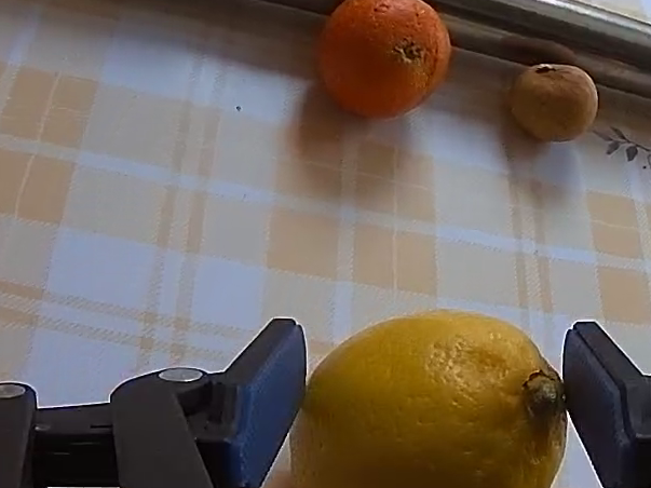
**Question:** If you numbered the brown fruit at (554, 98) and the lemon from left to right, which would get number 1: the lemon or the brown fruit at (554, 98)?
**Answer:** the lemon

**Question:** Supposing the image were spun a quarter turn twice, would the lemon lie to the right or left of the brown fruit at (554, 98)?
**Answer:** right

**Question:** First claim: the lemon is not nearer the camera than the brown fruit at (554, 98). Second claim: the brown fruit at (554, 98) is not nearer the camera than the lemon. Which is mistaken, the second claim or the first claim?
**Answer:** the first claim

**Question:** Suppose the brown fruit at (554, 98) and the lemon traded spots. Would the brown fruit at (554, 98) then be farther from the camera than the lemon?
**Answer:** no

